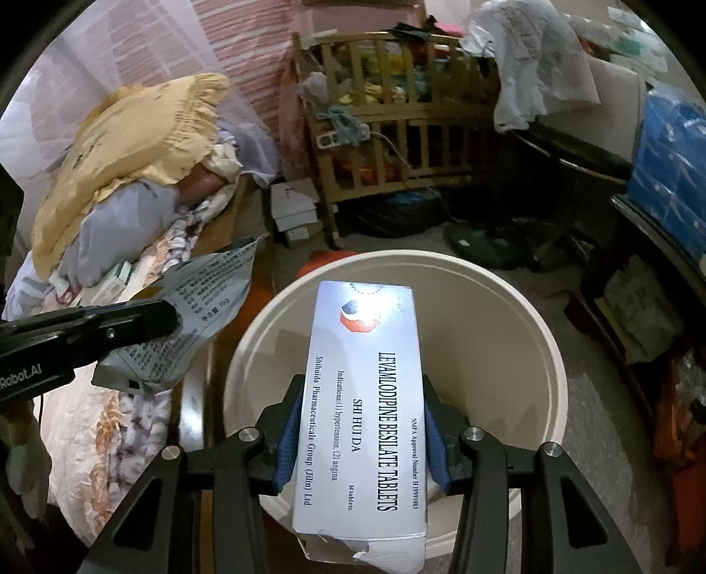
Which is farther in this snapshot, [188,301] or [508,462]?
[188,301]

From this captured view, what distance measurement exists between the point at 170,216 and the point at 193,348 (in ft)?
1.209

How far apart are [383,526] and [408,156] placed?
103.5cm

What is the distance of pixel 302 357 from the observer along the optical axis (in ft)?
0.920

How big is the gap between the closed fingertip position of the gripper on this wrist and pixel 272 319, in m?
0.140

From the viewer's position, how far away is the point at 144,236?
35.3cm

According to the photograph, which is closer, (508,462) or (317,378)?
(508,462)

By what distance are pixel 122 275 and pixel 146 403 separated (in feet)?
0.963

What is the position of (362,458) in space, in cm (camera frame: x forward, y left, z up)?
(8.2, -0.2, -4.8)

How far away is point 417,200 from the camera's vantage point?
961mm

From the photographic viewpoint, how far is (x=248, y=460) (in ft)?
0.222

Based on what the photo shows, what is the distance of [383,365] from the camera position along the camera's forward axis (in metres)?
0.103

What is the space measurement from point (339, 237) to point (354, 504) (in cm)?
104.5

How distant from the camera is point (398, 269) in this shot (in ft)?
0.888

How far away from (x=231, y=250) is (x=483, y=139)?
3.637 feet

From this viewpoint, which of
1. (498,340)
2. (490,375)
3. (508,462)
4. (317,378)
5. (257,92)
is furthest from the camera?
(257,92)

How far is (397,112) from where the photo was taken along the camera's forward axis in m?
0.725

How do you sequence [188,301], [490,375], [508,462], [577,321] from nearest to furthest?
[508,462], [188,301], [490,375], [577,321]

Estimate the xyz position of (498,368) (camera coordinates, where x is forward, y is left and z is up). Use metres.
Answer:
(0.247, -0.146, -0.057)

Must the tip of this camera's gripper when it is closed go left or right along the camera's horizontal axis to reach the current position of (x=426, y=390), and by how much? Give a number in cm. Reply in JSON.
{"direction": "right", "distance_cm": 2.6}

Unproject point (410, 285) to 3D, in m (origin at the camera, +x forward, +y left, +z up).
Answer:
(0.278, -0.057, 0.029)

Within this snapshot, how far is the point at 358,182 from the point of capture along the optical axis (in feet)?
2.970

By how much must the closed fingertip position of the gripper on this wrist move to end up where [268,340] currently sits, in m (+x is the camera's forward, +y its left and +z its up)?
(0.107, 0.079, 0.012)

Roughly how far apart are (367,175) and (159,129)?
29.05 inches

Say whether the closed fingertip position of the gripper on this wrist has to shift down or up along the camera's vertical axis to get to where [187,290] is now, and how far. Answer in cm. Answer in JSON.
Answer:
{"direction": "up", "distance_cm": 4.8}

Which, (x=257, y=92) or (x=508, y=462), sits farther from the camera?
(x=257, y=92)

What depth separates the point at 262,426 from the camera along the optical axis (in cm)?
8.2
